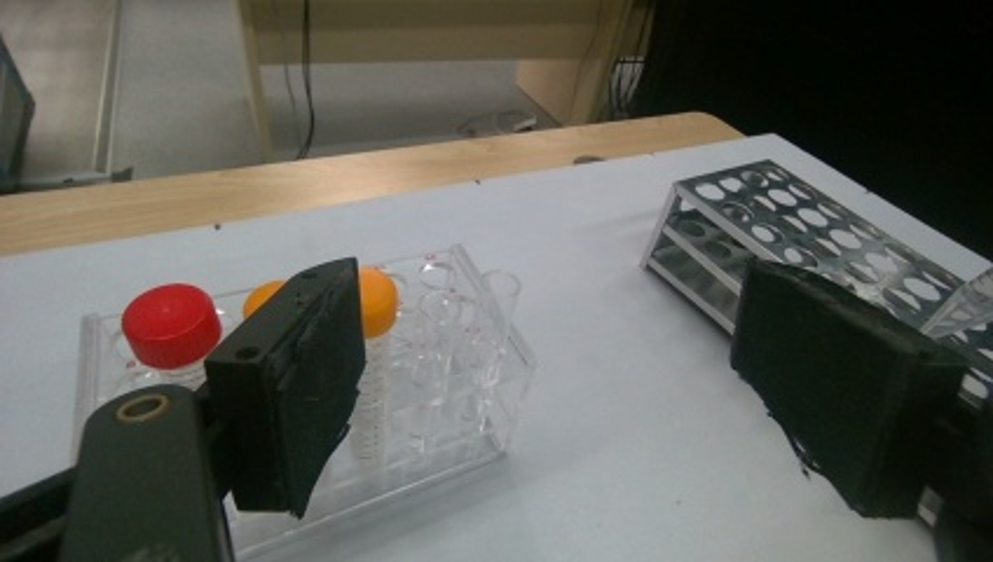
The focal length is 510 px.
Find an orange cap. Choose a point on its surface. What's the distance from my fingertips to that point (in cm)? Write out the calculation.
Where the fingertips would meet: pixel (541, 290), depth: about 11.2 cm
Orange cap: pixel (378, 286), depth: about 15.3 cm
Ahead = object depth - fingertip depth = 15.3 - 11.2 = 4.1 cm
Right of the fingertips: about -4.5 cm
Down from the fingertips: about 0.0 cm
Total distance = sqrt(ahead^2 + right^2 + down^2) = sqrt(4.1^2 + (-4.5)^2 + 0.0^2) = 6.1 cm
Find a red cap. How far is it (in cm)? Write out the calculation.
Position in the image: (169, 321)
Edge pixels: (157, 289), (185, 364)
Apparent size = sqrt((185 - 157)^2 + (364 - 289)^2) = 80 px
True size: about 2.1 cm
Distance = focal length * true size / apparent size = 510 * 2.1 / 80 = 13.4 cm
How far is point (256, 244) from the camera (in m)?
0.335
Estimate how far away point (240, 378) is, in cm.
6.1
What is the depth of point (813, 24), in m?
1.064
